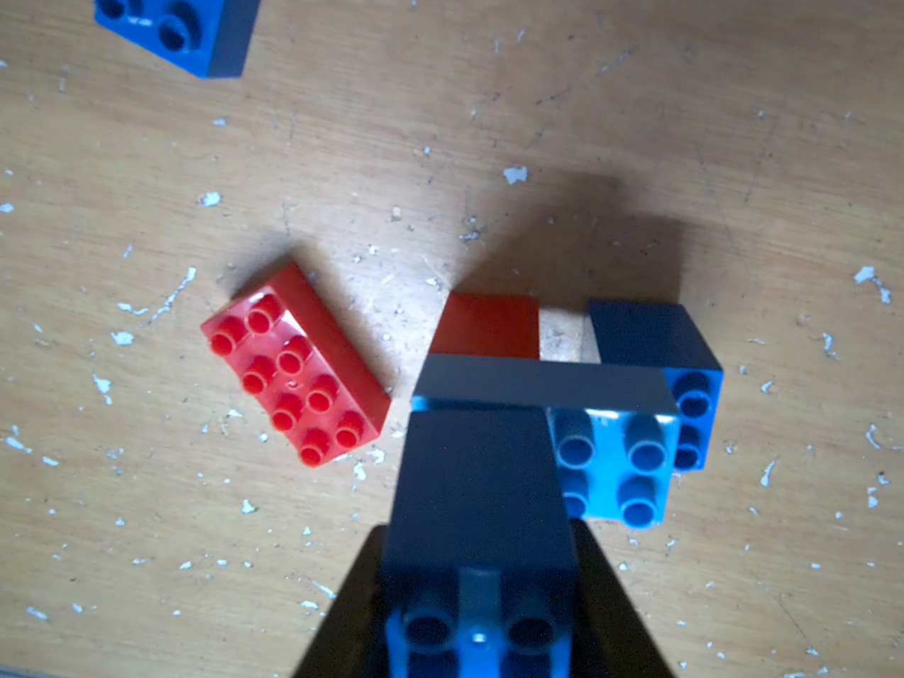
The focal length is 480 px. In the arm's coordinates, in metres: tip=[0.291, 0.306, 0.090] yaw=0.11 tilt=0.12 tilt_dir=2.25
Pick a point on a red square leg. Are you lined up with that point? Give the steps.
Red square leg: at (487, 329)
Going straight down, the gripper lands at: (464, 551)
Gap right in the picture ≈ 0.004 m
Gap up in the picture ≈ 0.016 m
Picture right, in the arm's axes = (cos(yaw), sin(yaw)) = (cos(0.11), sin(0.11)) = (0.994, 0.110)
Picture up, in the arm's axes = (-sin(yaw), cos(yaw)) = (-0.110, 0.994)
Move = gap right × picture right + gap up × picture up = 0.004 × (0.994, 0.110) + 0.016 × (-0.110, 0.994) = (0.002, 0.016) m
Goal = tip + move = (0.291, 0.306) + (0.002, 0.016) = (0.293, 0.322) m
Length of the move = √(0.002² + 0.016²) = 0.016 m
Lined up (within 0.02 m)? 0.016 < 0.02, so yes
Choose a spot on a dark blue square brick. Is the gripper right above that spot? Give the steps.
Dark blue square brick: at (477, 488)
Going straight down, the gripper lands at: (464, 551)
Gap right in the picture ≈ 0.003 m
Gap up in the picture ≈ 0.020 m
Picture right, in the arm's axes = (cos(yaw), sin(yaw)) = (cos(0.11), sin(0.11)) = (0.994, 0.110)
Picture up, in the arm's axes = (-sin(yaw), cos(yaw)) = (-0.110, 0.994)
Move = gap right × picture right + gap up × picture up = 0.003 × (0.994, 0.110) + 0.020 × (-0.110, 0.994) = (0.001, 0.020) m
Goal = tip + move = (0.291, 0.306) + (0.001, 0.020) = (0.292, 0.326) m
Length of the move = √(0.001² + 0.020²) = 0.02002 m
Lined up (within 0.02 m)? 0.02002 ≥ 0.02, so no
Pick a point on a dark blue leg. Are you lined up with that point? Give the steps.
Dark blue leg: at (651, 336)
Going straight down, the gripper lands at: (464, 551)
Gap right in the picture ≈ 0.052 m
Gap up in the picture ≈ 0.015 m
Picture right, in the arm's axes = (cos(yaw), sin(yaw)) = (cos(0.11), sin(0.11)) = (0.994, 0.110)
Picture up, in the arm's axes = (-sin(yaw), cos(yaw)) = (-0.110, 0.994)
Move = gap right × picture right + gap up × picture up = 0.052 × (0.994, 0.110) + 0.015 × (-0.110, 0.994) = (0.050, 0.021) m
Goal = tip + move = (0.291, 0.306) + (0.050, 0.021) = (0.341, 0.327) m
Length of the move = √(0.050² + 0.021²) = 0.054 m
Lined up (within 0.02 m)? 0.054 ≥ 0.02, so no
